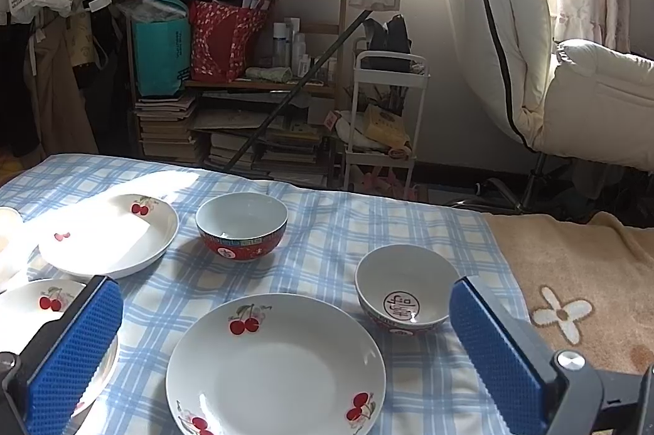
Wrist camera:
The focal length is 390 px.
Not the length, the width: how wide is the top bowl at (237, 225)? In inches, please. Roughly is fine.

Approximately 4 inches

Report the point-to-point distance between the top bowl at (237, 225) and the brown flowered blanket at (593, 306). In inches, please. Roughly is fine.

Approximately 19 inches

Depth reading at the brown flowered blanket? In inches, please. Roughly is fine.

Approximately 14 inches

